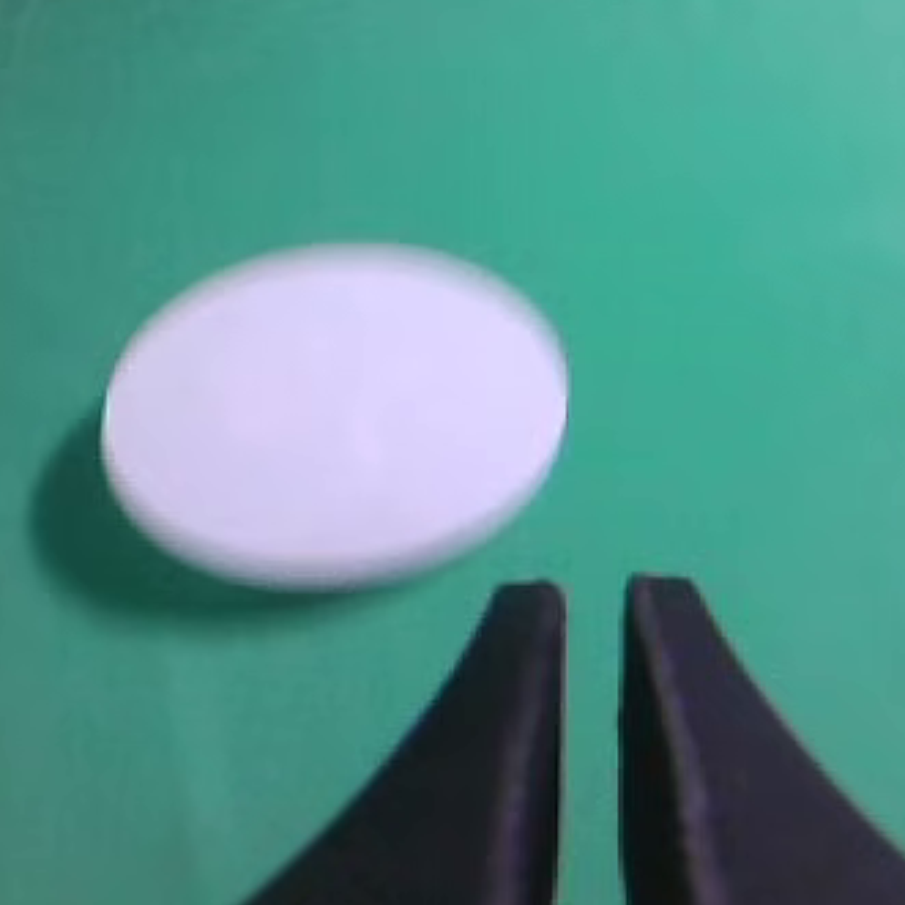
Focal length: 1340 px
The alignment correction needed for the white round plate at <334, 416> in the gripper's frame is 0.066m left and 0.074m down.
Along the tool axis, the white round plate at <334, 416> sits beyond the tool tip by 0.215m.
